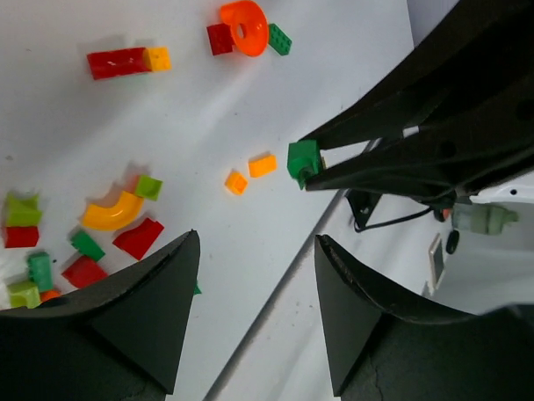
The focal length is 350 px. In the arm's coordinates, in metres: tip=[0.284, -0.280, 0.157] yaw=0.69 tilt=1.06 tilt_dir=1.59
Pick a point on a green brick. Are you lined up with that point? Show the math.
Green brick: at (279, 41)
Going straight down, the gripper lands at: (117, 204)
Offset right in the image ≈ 0.170 m
Offset up in the image ≈ 0.148 m
Image right, in the arm's axes = (cos(yaw), sin(yaw)) = (cos(0.69), sin(0.69)) = (0.771, 0.637)
Image up, in the arm's axes = (-sin(yaw), cos(yaw)) = (-0.637, 0.771)
Move = offset right · image right + offset up · image up = 0.170 · (0.771, 0.637) + 0.148 · (-0.637, 0.771) = (0.037, 0.222) m
Goal = tip + move = (0.284, -0.280) + (0.037, 0.222) = (0.321, -0.058) m
Distance to move = √(0.037² + 0.222²) = 0.225 m
Lined up (within 0.02 m)? 0.225 ≥ 0.02, so no
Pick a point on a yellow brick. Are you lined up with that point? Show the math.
Yellow brick: at (156, 57)
Going straight down, the gripper lands at: (117, 204)
Offset right in the image ≈ 0.028 m
Offset up in the image ≈ 0.103 m
Image right, in the arm's axes = (cos(yaw), sin(yaw)) = (cos(0.69), sin(0.69)) = (0.771, 0.637)
Image up, in the arm's axes = (-sin(yaw), cos(yaw)) = (-0.637, 0.771)
Move = offset right · image right + offset up · image up = 0.028 · (0.771, 0.637) + 0.103 · (-0.637, 0.771) = (-0.044, 0.097) m
Goal = tip + move = (0.284, -0.280) + (-0.044, 0.097) = (0.240, -0.183) m
Distance to move = √((-0.044)² + 0.097²) = 0.107 m
Lined up (within 0.02 m)? 0.107 ≥ 0.02, so no
